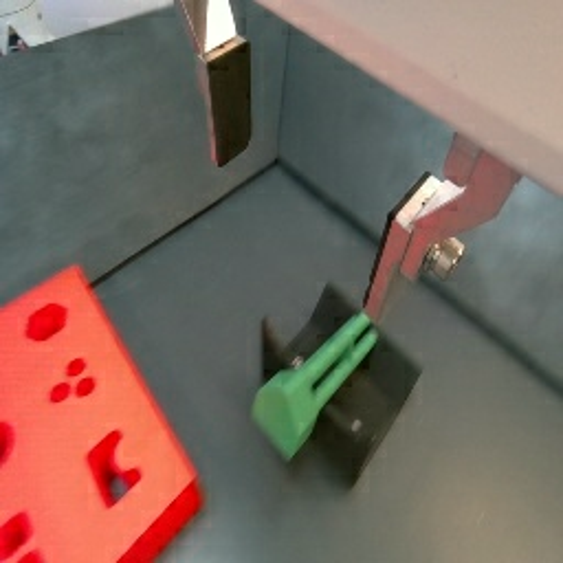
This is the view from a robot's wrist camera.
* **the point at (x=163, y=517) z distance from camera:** 25.4 centimetres
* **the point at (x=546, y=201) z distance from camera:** 38.2 centimetres
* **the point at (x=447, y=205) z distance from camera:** 9.3 centimetres
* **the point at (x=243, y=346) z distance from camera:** 38.3 centimetres
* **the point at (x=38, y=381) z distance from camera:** 29.8 centimetres
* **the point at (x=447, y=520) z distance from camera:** 29.7 centimetres
